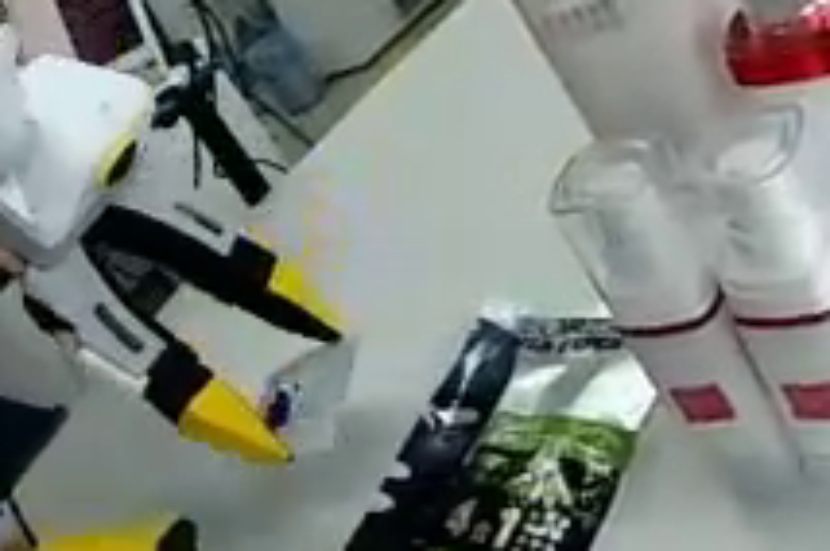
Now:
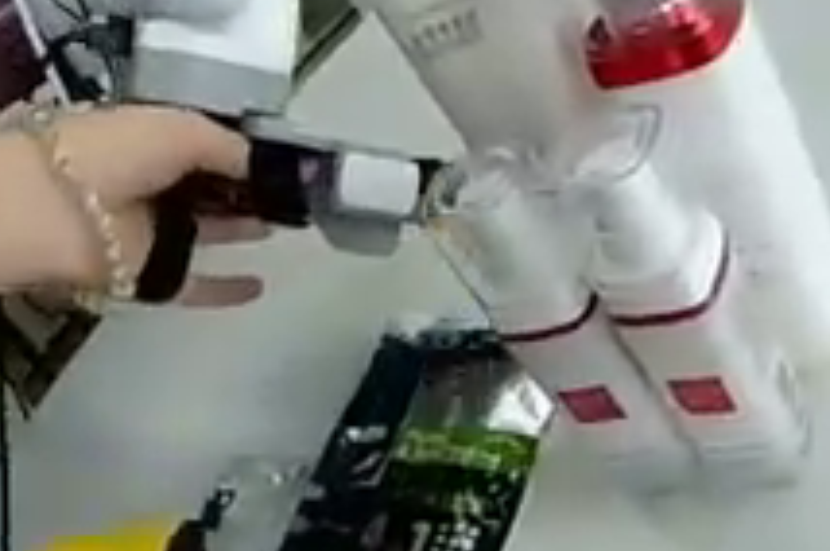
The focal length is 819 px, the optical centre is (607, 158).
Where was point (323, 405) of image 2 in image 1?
[413, 384]
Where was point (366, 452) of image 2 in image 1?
[456, 434]
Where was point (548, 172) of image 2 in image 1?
[686, 168]
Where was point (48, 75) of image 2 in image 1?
[144, 37]
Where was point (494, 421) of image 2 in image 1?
[592, 412]
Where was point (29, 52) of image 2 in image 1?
[126, 12]
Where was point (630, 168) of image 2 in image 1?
[772, 169]
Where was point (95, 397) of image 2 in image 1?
hidden
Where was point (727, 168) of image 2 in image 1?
out of view
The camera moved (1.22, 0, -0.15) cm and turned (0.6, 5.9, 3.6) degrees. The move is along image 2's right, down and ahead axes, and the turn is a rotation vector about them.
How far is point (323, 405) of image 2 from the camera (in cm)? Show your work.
Match in image 1: (413, 384)
Lens distortion: too large to triangulate
Estimated depth ~ 35.0 cm
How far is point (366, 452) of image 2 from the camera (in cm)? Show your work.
Match in image 1: (456, 434)
Lens distortion: too large to triangulate
Estimated depth ~ 30.6 cm
